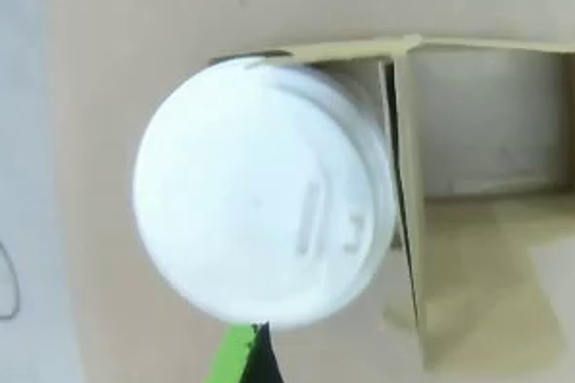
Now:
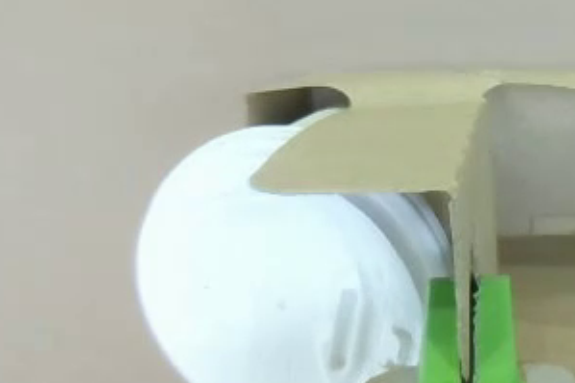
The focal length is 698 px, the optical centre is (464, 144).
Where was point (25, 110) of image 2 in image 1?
hidden
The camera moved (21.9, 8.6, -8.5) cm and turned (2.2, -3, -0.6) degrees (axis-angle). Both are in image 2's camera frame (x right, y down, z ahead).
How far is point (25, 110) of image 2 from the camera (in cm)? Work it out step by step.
Same point in image 1: hidden, so can't triangulate
Depth ~ 47.7 cm
